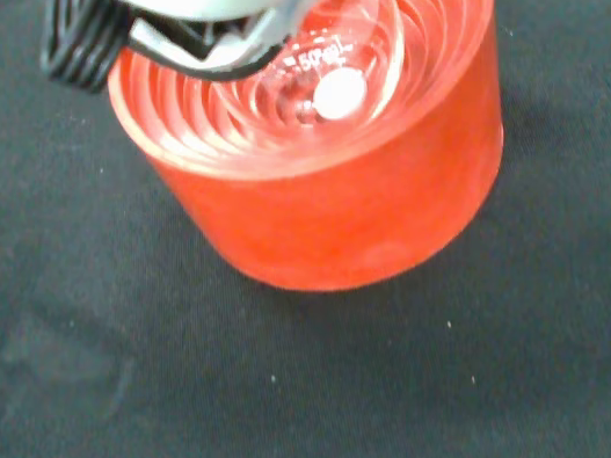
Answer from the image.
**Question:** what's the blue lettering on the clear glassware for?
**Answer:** The lettering on the glassware is white, not blue, and it looks like a volume marking.

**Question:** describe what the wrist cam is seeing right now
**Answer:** A red, round, tapered holder with stepped rings inside sits on a dark cloth-like surface, and there's clear glassware with white markings inside it. Part of the gripper, white and black with a ribbed black piece, comes in at the top left. The rest of the surface is mostly bare apart from a few light specks.

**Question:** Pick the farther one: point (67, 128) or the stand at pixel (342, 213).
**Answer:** Point (67, 128) is more distant.

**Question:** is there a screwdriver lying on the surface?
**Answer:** No, none in view.

